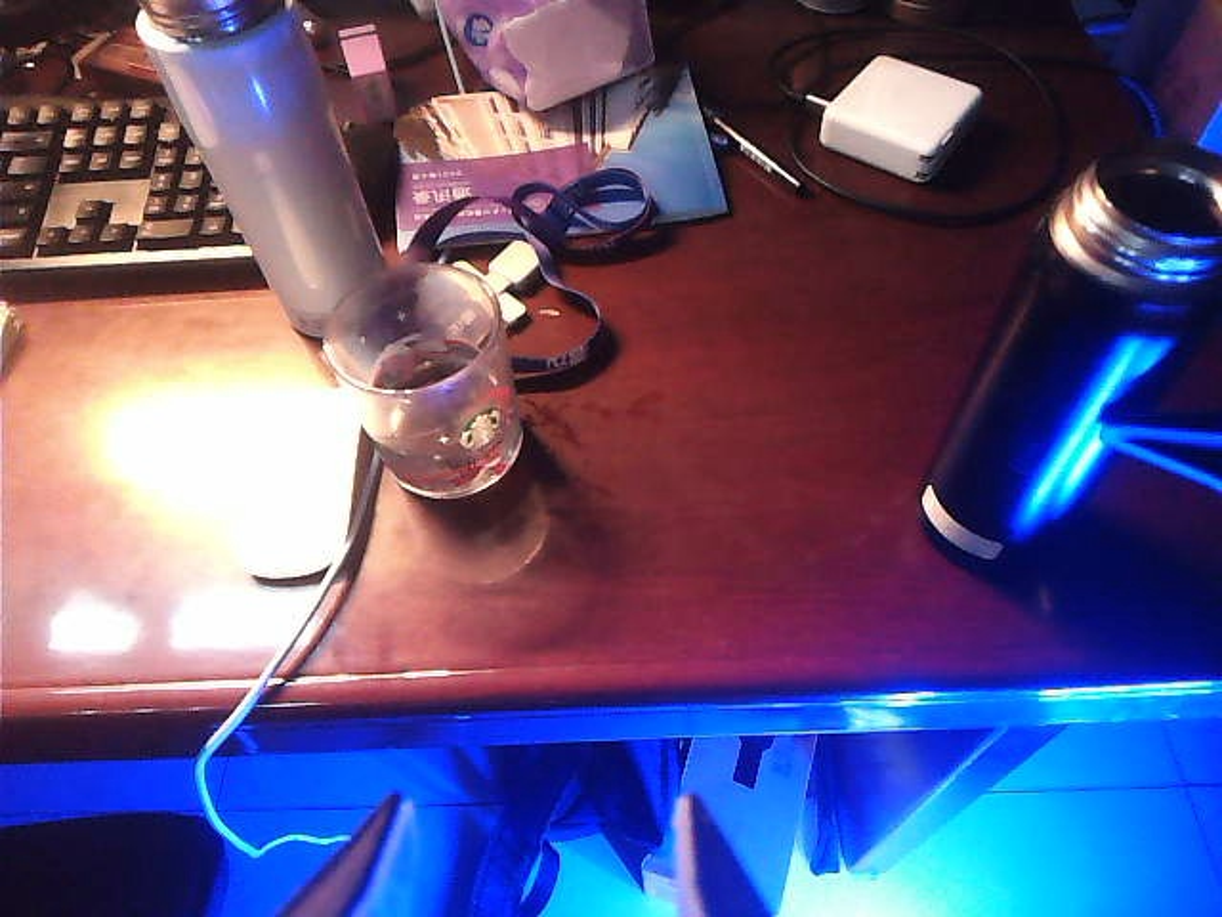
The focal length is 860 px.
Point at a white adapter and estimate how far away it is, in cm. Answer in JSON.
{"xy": [902, 115], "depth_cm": 56.1}
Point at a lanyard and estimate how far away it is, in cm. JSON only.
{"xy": [564, 230], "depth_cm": 54.2}
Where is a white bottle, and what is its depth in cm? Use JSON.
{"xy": [264, 161], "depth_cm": 40.8}
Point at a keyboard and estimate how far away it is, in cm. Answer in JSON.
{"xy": [96, 172], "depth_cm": 54.9}
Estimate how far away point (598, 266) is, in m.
0.535
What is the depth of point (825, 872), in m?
1.169
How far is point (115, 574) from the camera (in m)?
0.427
